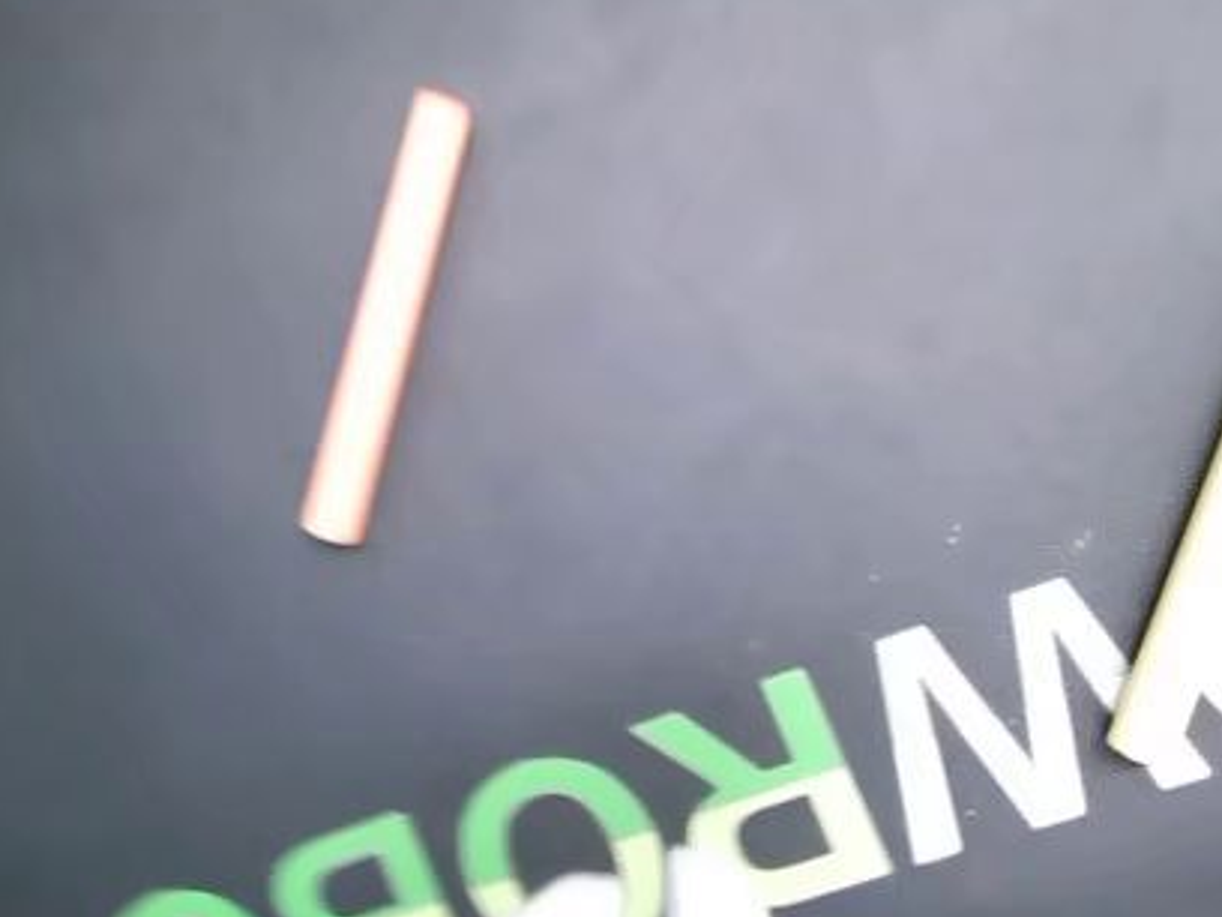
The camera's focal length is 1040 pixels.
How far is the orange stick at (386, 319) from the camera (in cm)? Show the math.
Real size ≈ 8.2 cm
Edge pixels: (329, 539), (445, 93)
Size in pixels = √((445 − 329)² + (539 − 93)²) = 461 px
Depth = focal length × real size ÷ size in pixels = 1040 × 8.2 ÷ 461 = 18.5 cm
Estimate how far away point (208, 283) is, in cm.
19.8
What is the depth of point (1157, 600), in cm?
17.3
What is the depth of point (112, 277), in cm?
20.1
